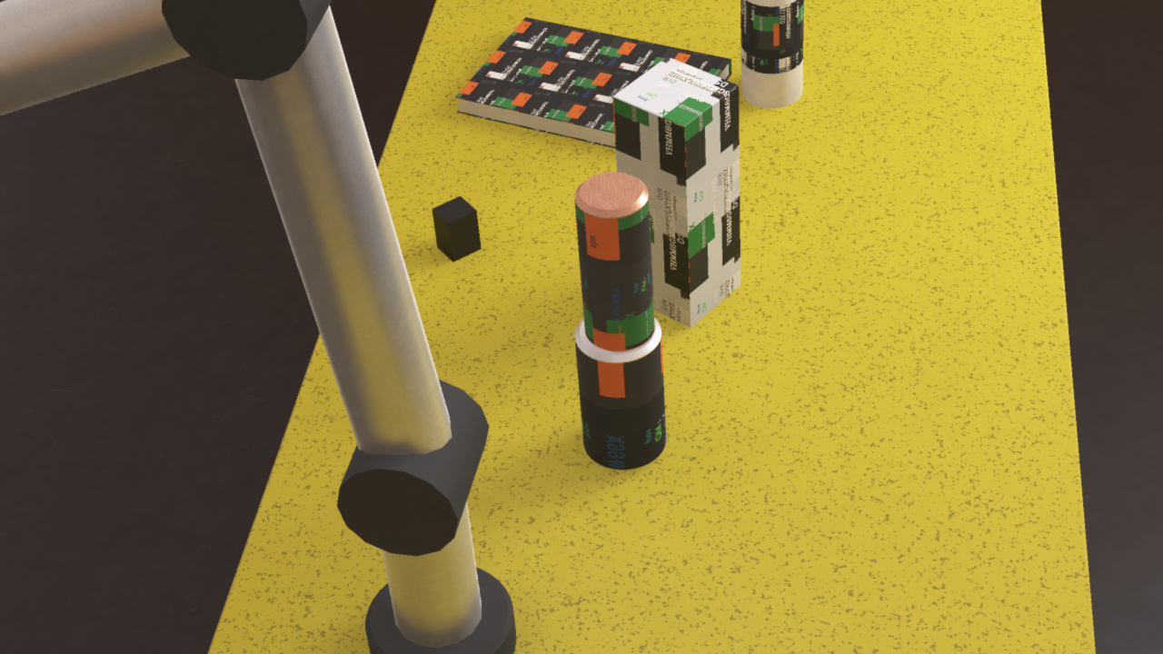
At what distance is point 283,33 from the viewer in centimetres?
103.4

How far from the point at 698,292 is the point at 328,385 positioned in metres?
0.320

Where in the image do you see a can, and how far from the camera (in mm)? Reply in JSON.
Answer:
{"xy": [615, 261], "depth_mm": 1405}

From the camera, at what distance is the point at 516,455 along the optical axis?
1.565 metres

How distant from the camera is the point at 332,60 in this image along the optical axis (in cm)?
108.6

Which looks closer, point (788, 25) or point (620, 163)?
point (620, 163)

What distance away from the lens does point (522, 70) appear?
1951 millimetres

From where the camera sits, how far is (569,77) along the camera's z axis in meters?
1.937

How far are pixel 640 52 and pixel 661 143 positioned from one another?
16.65 inches

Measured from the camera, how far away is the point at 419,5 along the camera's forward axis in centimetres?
361.1

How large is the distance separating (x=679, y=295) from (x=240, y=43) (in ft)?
2.218

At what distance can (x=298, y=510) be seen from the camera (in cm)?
153.3

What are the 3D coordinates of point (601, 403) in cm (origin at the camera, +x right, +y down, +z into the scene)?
(1.5, 5.9, 149.7)

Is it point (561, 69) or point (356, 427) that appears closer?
point (356, 427)

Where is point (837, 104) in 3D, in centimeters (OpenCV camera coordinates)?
(24.9, -21.7, 190.7)

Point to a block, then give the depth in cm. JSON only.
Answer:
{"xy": [456, 229], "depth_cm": 173.7}

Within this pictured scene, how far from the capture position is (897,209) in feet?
5.826

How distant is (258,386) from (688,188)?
139.8 centimetres

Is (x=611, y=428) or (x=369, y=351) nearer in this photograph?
(x=369, y=351)
